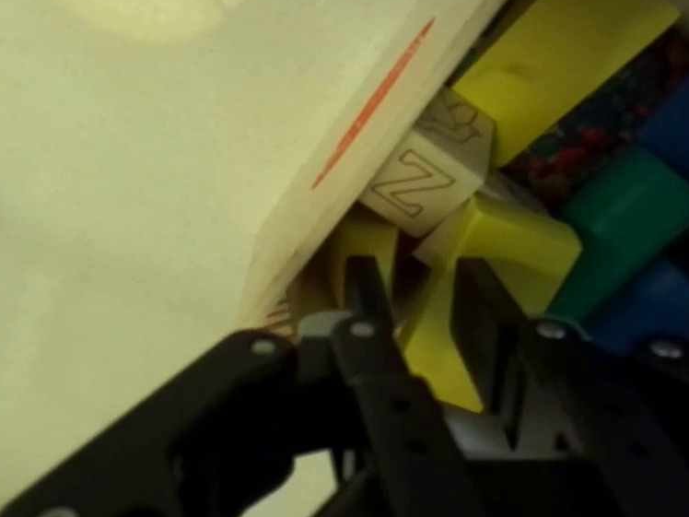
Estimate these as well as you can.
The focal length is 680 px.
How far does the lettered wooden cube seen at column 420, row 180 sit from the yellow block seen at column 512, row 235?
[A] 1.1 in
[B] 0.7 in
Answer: A
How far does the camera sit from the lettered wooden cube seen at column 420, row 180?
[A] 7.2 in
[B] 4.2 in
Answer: A
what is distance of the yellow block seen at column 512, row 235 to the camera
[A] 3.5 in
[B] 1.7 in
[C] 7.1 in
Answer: C
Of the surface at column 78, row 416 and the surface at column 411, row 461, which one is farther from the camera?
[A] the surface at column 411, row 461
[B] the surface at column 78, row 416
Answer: B
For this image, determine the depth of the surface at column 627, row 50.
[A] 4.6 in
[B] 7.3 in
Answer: B
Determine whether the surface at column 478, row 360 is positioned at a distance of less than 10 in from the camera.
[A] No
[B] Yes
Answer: B
